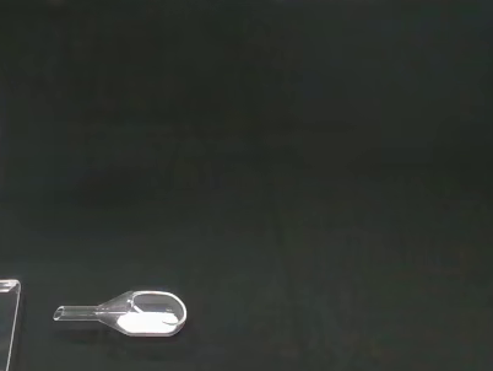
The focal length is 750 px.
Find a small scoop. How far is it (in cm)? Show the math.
Position in the image: (144, 313)
Endpoints: (54, 313), (185, 313)
Size in pixels = 185 - 54 = 131 px
Physical size ~ 10.6 cm
Depth = focal length * physical size / size in pixels = 750 * 10.6 / 131 = 60.7 cm
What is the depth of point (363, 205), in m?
0.72
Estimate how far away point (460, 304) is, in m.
0.63
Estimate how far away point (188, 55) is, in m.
0.92
